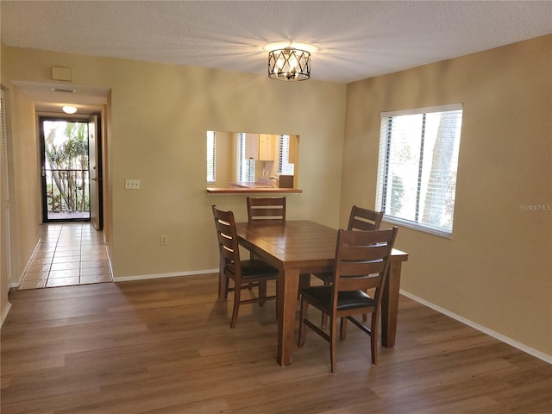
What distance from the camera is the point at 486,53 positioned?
3.36 m

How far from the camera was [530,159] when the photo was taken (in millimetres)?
3037

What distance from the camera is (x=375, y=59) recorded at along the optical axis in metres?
3.81

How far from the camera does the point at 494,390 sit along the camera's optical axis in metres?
2.55

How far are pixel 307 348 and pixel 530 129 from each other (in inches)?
89.7

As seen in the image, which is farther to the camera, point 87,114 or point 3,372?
point 87,114

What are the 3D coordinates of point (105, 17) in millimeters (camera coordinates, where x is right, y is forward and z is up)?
(-1152, 2809, 1280)

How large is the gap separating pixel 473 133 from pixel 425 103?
0.66 meters

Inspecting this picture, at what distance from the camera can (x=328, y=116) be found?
16.8 ft

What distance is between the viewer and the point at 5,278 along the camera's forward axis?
3.51 metres

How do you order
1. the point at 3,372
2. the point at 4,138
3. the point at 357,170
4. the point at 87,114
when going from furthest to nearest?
the point at 87,114 → the point at 357,170 → the point at 4,138 → the point at 3,372

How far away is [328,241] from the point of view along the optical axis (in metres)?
3.18

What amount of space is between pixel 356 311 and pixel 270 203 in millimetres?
1698

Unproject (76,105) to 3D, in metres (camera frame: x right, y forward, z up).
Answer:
(-2.91, 6.06, 1.48)

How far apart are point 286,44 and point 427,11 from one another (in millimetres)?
1157

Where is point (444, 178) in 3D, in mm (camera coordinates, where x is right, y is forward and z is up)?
(1568, 3861, 269)

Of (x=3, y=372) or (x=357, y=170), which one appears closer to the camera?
(x=3, y=372)

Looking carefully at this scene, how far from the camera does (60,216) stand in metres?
8.16

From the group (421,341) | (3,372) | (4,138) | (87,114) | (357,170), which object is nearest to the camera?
(3,372)

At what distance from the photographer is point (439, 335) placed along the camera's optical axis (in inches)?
130

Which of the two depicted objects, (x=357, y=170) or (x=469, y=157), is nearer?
(x=469, y=157)

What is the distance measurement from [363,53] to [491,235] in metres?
1.85

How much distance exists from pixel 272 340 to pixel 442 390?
1187 mm
